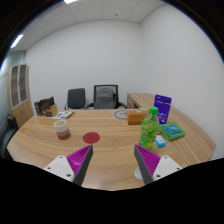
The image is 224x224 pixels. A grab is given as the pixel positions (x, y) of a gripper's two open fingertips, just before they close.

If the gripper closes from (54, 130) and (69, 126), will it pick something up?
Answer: Yes

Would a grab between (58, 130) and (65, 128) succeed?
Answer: No

